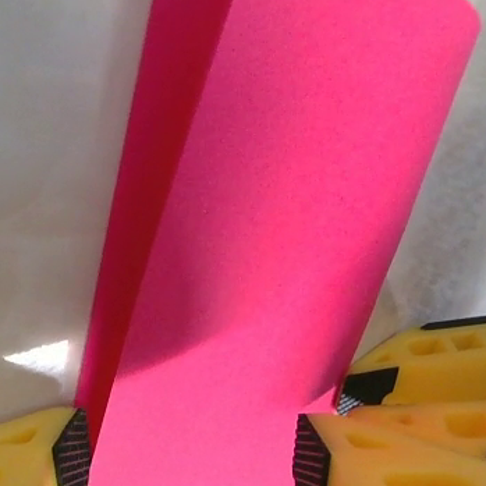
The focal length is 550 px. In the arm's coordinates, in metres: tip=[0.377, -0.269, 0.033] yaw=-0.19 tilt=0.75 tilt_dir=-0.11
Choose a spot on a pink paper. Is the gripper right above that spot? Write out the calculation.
Pink paper: pixel (344, 48)
Going straight down, the gripper lands at: (139, 394)
Error right in the image ≈ 0.052 m
Error up in the image ≈ 0.060 m
Image right, in the arm's axes = (cos(yaw), sin(yaw)) = (cos(-0.19), sin(-0.19)) = (0.982, -0.189)
Image up, in the arm's axes = (-sin(yaw), cos(yaw)) = (0.189, 0.982)
Move = error right × image right + error up × image up = 0.052 × (0.982, -0.189) + 0.060 × (0.189, 0.982) = (0.062, 0.049) m
Goal = tip + move = (0.377, -0.269) + (0.062, 0.049) = (0.439, -0.220) m
Length of the move = √(0.062² + 0.049²) = 0.079 m
Lined up (within 0.02 m)? 0.079 ≥ 0.02, so no
